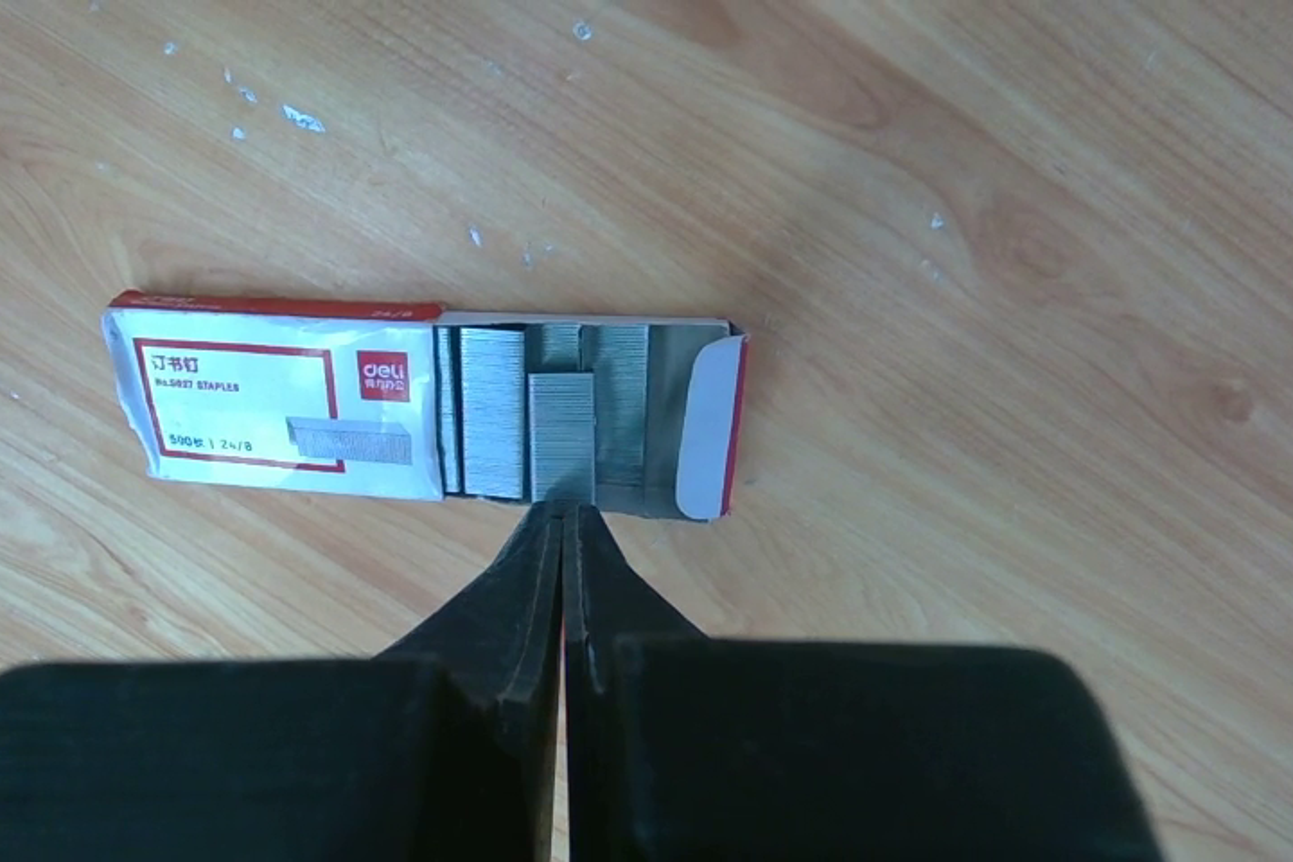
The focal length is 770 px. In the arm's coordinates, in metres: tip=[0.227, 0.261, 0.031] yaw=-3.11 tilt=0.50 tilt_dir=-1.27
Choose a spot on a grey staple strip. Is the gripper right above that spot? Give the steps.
Grey staple strip: pixel (562, 431)
Going straight down, the gripper lands at: (547, 478)
Error right in the picture ≈ 0.005 m
Error up in the picture ≈ 0.015 m
Picture right, in the arm's axes = (cos(yaw), sin(yaw)) = (cos(-3.11), sin(-3.11)) = (-1.000, -0.032)
Picture up, in the arm's axes = (-sin(yaw), cos(yaw)) = (0.032, -1.000)
Move = error right × picture right + error up × picture up = 0.005 × (-1.000, -0.032) + 0.015 × (0.032, -1.000) = (-0.005, -0.015) m
Goal = tip + move = (0.227, 0.261) + (-0.005, -0.015) = (0.222, 0.246) m
Length of the move = √((-0.005)² + (-0.015)²) = 0.016 m
Lined up (within 0.02 m)? 0.016 < 0.02, so yes
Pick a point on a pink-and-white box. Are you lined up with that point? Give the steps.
Pink-and-white box: pixel (293, 404)
Going straight down, the gripper lands at: (547, 478)
Error right in the picture ≈ -0.048 m
Error up in the picture ≈ 0.020 m
Picture right, in the arm's axes = (cos(yaw), sin(yaw)) = (cos(-3.11), sin(-3.11)) = (-1.000, -0.032)
Picture up, in the arm's axes = (-sin(yaw), cos(yaw)) = (0.032, -1.000)
Move = error right × picture right + error up × picture up = -0.048 × (-1.000, -0.032) + 0.020 × (0.032, -1.000) = (0.049, -0.018) m
Goal = tip + move = (0.227, 0.261) + (0.049, -0.018) = (0.276, 0.243) m
Length of the move = √(0.049² + (-0.018)²) = 0.052 m
Lined up (within 0.02 m)? 0.052 ≥ 0.02, so no
